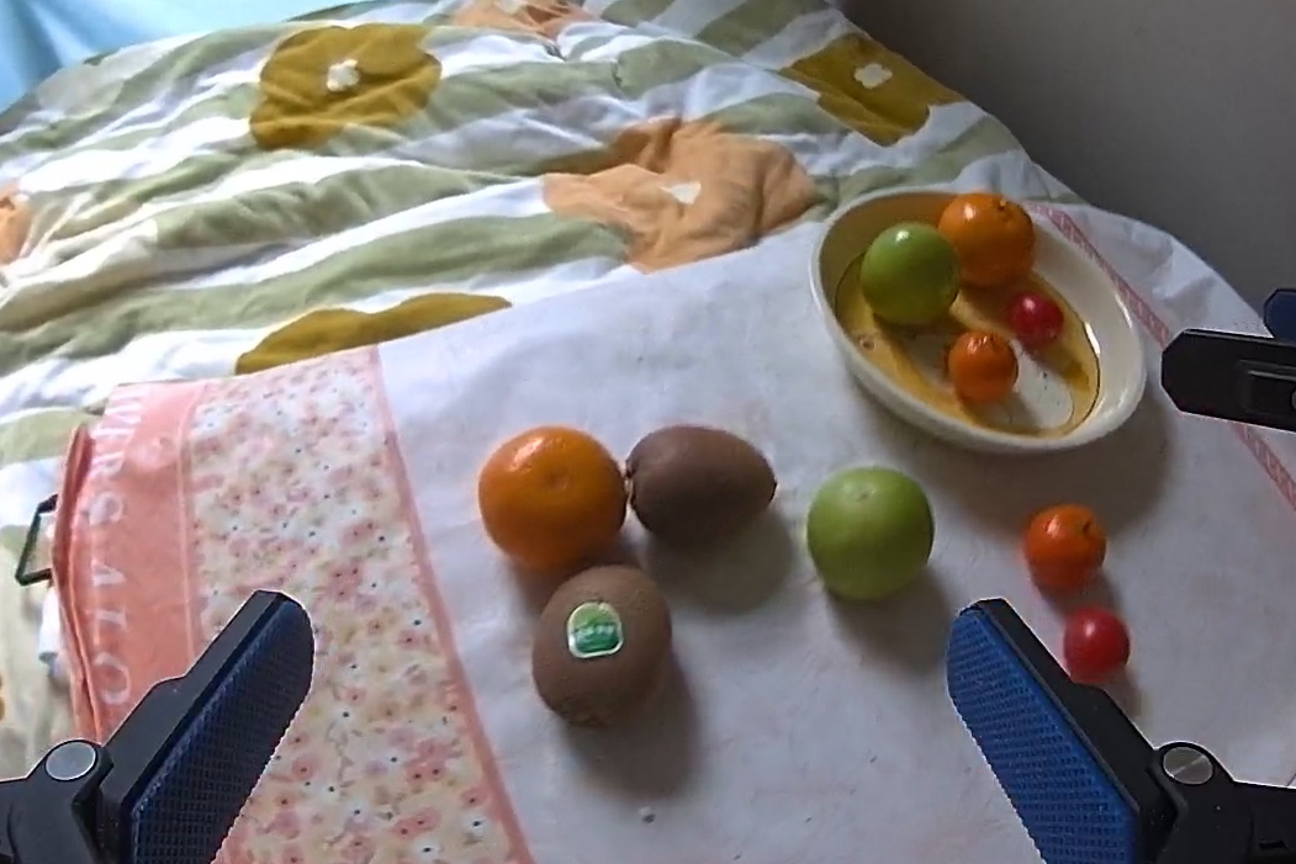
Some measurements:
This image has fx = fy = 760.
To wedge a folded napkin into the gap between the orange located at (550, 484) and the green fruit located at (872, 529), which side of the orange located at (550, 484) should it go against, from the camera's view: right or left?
right

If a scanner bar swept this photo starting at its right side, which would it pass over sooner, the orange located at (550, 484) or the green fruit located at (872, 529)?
the green fruit

